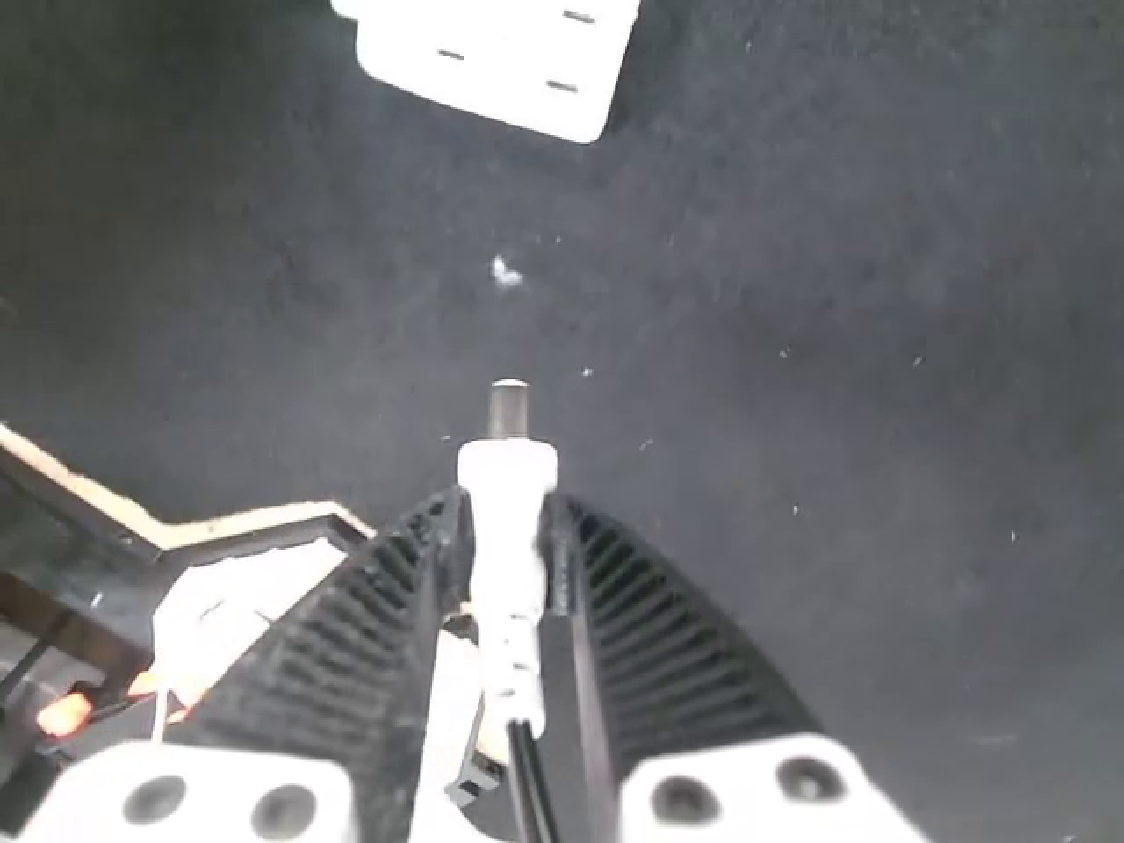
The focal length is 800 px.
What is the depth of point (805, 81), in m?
0.162
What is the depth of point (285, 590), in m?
0.240
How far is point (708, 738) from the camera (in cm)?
8.2
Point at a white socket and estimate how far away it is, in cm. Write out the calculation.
Pixel: (494, 53)
Edges: (364, 72), (619, 72)
Apparent size = 619 - 364 = 255 px
Real size ≈ 5.2 cm
Depth = focal length × real size / apparent size = 800 × 5.2 / 255 = 16.3 cm
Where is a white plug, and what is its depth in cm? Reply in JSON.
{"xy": [506, 461], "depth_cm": 13.0}
